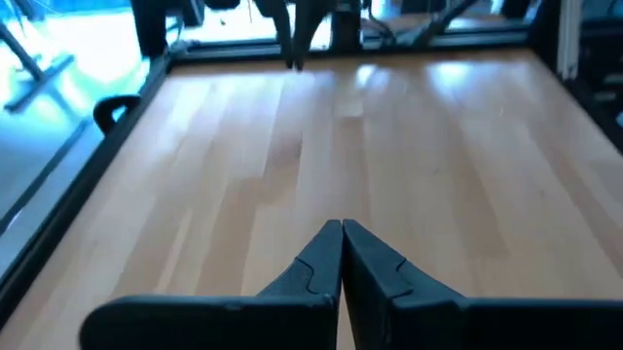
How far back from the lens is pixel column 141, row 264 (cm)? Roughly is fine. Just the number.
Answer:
35
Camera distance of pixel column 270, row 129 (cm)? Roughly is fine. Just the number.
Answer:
49
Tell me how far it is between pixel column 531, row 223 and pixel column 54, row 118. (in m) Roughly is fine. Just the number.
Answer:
2.81
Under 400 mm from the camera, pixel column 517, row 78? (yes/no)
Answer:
no
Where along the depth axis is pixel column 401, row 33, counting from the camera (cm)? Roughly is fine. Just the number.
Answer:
62
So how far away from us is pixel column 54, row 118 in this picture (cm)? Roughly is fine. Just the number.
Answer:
219
